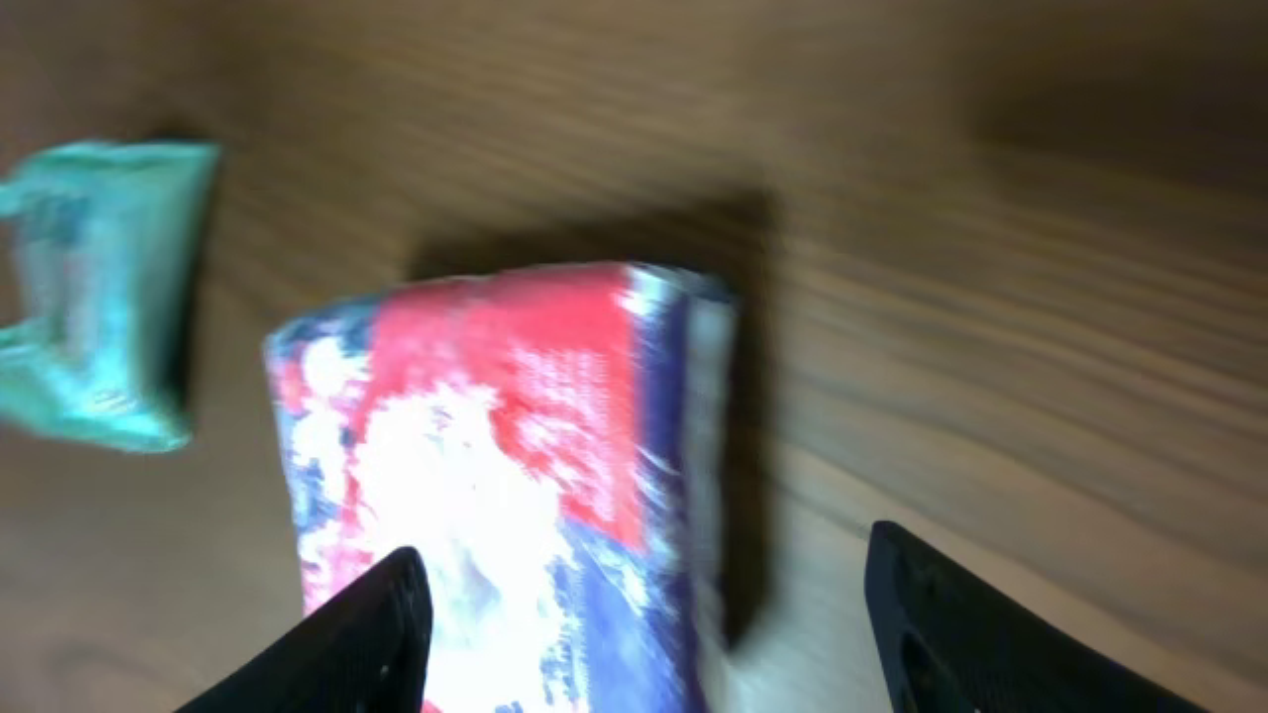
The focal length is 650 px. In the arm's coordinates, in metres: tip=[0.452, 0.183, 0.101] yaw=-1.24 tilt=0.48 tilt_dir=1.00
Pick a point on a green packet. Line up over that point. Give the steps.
Green packet: at (104, 201)
Spot straight below the gripper: (714, 478)
Gap right in the picture ≈ -0.220 m
Gap up in the picture ≈ 0.081 m
Picture right, in the arm's axes = (cos(yaw), sin(yaw)) = (cos(-1.24), sin(-1.24)) = (0.325, -0.946)
Picture up, in the arm's axes = (-sin(yaw), cos(yaw)) = (0.946, 0.325)
Move = gap right · picture right + gap up · picture up = -0.220 · (0.325, -0.946) + 0.081 · (0.946, 0.325) = (0.005, 0.234) m
Goal = tip + move = (0.452, 0.183) + (0.005, 0.234) = (0.457, 0.417) m
Distance to move = √(0.005² + 0.234²) = 0.234 m
Already lined up (within 0.02 m)? 0.234 ≥ 0.02, so no
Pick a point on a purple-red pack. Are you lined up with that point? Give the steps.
Purple-red pack: at (500, 403)
Spot straight below the gripper: (714, 478)
Gap right in the picture ≈ -0.048 m
Gap up in the picture ≈ 0.020 m
Picture right, in the arm's axes = (cos(yaw), sin(yaw)) = (cos(-1.24), sin(-1.24)) = (0.325, -0.946)
Picture up, in the arm's axes = (-sin(yaw), cos(yaw)) = (0.946, 0.325)
Move = gap right · picture right + gap up · picture up = -0.048 · (0.325, -0.946) + 0.020 · (0.946, 0.325) = (0.003, 0.052) m
Goal = tip + move = (0.452, 0.183) + (0.003, 0.052) = (0.455, 0.235) m
Distance to move = √(0.003² + 0.052²) = 0.052 m
Lined up (within 0.02 m)? 0.052 ≥ 0.02, so no
